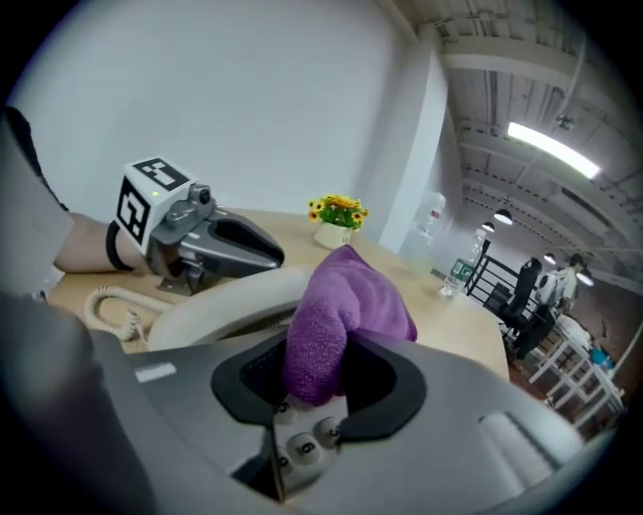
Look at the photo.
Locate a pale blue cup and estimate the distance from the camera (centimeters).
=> not in the image
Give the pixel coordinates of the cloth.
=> [337, 312]
